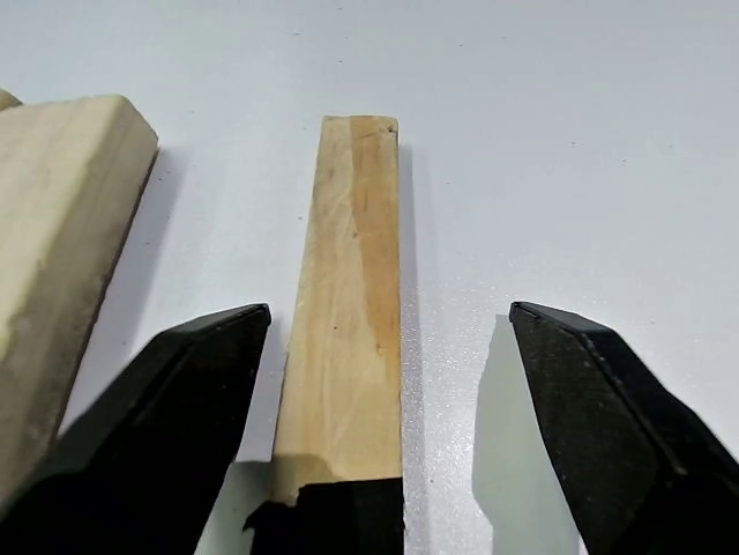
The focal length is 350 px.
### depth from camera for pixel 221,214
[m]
0.113 metres

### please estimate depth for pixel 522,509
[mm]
81 millimetres

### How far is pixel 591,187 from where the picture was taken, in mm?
123 millimetres

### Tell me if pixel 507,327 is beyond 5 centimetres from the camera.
Yep

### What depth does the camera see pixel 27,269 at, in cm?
8.3 centimetres

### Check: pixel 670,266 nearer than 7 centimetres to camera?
Nope

